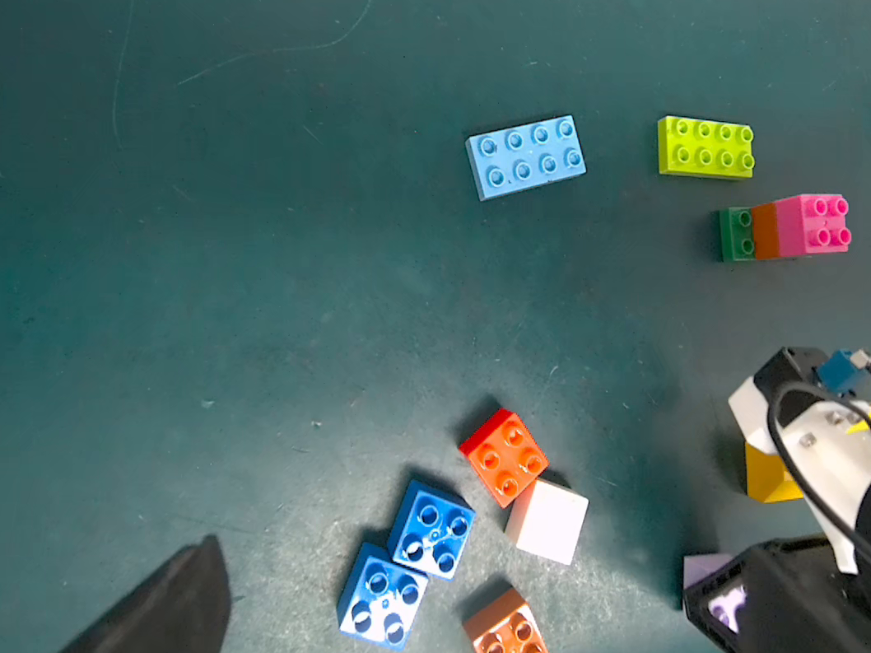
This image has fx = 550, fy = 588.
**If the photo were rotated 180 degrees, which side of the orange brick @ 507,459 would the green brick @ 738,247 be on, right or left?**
Left

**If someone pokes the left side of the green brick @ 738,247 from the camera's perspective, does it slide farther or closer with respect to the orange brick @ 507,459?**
Farther

